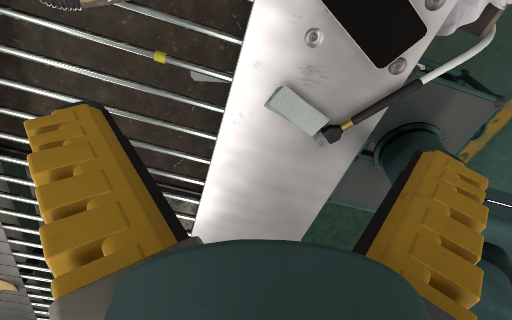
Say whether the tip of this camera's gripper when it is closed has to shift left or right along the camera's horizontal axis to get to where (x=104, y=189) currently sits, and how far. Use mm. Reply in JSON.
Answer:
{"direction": "left", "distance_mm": 39}

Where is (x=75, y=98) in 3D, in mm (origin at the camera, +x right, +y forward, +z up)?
(-298, 487, 101)

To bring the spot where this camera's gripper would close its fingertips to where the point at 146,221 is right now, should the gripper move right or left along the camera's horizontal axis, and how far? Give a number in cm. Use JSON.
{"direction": "left", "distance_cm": 2.7}

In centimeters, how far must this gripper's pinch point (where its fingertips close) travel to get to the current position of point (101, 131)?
5.8

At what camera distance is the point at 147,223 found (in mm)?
66

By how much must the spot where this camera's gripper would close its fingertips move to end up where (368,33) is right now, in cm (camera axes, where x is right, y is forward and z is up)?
(14.4, 26.7, 16.3)

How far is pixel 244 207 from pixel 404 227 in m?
0.55

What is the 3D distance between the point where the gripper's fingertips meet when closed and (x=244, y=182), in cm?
45.6

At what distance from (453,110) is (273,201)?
0.55 meters

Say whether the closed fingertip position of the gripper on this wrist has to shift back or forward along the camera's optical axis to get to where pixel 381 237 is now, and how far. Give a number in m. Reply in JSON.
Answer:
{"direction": "back", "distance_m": 0.044}

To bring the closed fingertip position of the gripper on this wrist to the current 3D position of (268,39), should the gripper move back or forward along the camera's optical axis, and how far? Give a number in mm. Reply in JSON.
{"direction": "forward", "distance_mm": 286}

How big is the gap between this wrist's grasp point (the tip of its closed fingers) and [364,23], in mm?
340

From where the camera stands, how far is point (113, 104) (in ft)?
2.00

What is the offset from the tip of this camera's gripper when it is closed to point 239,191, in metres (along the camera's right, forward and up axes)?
(-0.035, 0.468, -0.064)

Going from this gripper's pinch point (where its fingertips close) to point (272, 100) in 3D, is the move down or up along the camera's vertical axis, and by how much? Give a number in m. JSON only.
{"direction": "up", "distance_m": 0.088}

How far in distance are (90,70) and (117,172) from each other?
1.513ft

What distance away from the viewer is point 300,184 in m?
0.57

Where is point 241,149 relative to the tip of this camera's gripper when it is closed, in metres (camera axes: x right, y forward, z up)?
(-0.028, 0.404, 0.017)

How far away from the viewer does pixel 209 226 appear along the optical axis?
25.86 inches

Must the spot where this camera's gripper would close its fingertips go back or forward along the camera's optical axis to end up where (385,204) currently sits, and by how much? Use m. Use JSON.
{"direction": "back", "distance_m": 0.033}
